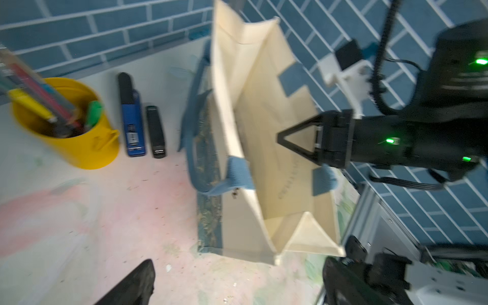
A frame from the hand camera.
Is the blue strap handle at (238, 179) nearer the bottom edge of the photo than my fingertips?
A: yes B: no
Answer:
B
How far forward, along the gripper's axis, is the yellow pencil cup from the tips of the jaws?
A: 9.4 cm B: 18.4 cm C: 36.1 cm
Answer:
B
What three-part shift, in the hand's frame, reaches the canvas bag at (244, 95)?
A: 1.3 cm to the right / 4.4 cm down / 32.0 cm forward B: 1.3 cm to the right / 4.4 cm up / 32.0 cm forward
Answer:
B
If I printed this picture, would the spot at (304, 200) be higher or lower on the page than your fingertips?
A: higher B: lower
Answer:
A
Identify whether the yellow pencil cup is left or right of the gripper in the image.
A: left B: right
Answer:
A
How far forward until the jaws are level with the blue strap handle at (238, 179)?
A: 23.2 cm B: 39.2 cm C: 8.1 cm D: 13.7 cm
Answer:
C
